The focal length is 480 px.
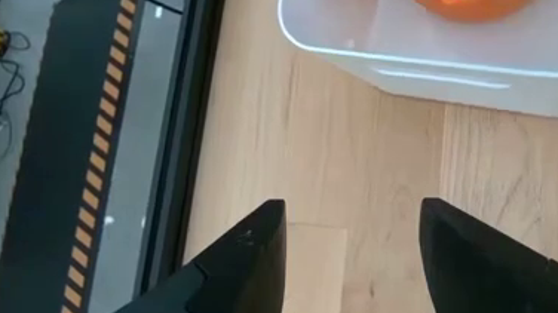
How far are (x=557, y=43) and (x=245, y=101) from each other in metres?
0.18

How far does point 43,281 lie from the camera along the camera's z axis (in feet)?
5.58

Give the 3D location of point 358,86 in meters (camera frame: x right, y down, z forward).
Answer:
(0.045, -0.039, 0.268)

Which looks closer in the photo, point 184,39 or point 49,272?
point 184,39

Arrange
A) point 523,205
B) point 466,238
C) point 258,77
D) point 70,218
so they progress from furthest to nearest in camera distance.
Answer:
point 70,218
point 258,77
point 523,205
point 466,238

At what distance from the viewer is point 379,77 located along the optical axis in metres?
0.22

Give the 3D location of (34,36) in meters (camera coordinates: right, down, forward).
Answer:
(-1.006, -0.499, 2.035)

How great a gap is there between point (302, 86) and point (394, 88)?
0.218 feet

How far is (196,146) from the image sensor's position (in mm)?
319

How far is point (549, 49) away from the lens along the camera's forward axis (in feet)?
0.71

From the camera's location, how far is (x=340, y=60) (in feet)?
0.66

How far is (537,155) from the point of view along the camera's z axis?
0.21m

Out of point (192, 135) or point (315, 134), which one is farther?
point (192, 135)

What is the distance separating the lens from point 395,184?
0.25m

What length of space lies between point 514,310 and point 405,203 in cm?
18.0

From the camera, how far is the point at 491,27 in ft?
0.76

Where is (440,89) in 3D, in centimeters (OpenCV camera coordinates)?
(7.4, -3.0, 21.4)

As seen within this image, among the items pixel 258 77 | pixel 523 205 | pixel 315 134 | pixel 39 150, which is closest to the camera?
pixel 523 205

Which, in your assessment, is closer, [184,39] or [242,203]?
[242,203]

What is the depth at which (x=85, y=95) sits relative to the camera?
5.798 ft

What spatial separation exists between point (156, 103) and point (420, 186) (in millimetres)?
1421

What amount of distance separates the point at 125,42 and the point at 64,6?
44.6cm

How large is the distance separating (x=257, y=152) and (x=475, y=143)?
0.13 metres
